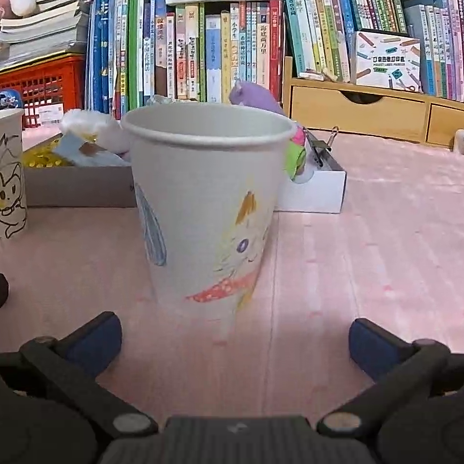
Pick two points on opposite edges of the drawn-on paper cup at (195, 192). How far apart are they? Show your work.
Physical span: about 10.6 cm
Edge pixels: (174, 309), (212, 103)
Span in pixels = sqrt((212 - 174)^2 + (309 - 103)^2) = 209 px
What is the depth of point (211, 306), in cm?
16.6
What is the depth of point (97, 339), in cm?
11.1
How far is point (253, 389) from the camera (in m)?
0.13
